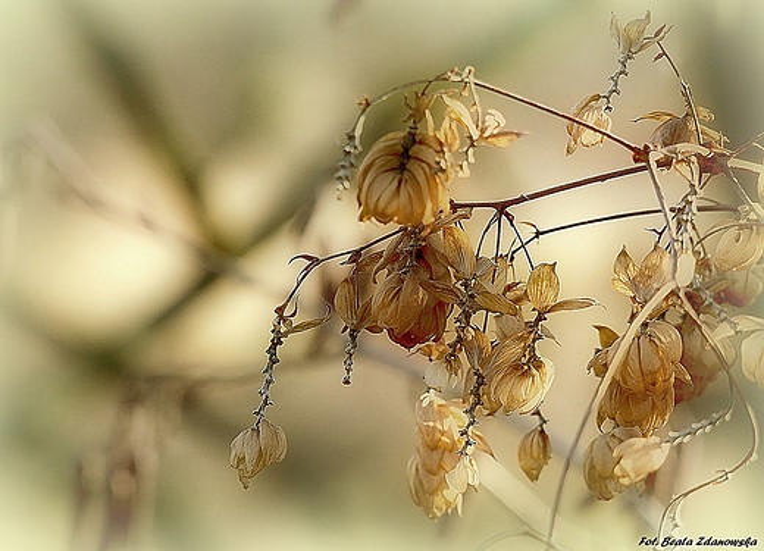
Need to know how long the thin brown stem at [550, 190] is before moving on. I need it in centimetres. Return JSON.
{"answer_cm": 5.2}
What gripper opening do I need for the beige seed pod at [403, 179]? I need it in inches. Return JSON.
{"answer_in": 0.9}
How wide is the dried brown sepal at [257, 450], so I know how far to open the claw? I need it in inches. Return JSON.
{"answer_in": 0.5}
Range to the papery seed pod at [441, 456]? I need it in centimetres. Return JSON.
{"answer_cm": 27.1}
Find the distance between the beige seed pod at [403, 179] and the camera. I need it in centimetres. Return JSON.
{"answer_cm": 24.1}
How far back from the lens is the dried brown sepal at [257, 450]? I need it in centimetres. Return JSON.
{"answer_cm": 27.3}
